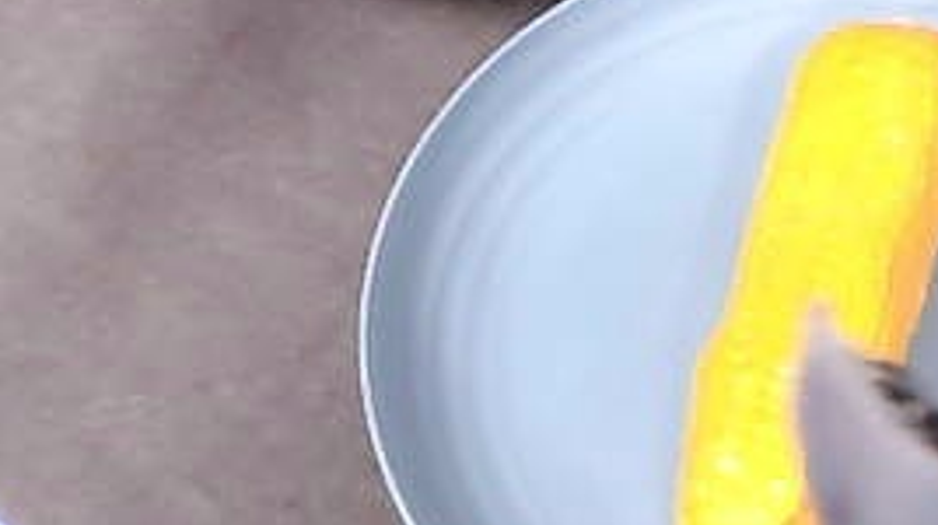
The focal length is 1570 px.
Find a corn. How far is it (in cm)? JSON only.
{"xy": [883, 120], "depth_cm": 33.1}
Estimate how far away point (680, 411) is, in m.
0.348
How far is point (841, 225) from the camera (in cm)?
32.3
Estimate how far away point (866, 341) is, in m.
0.314
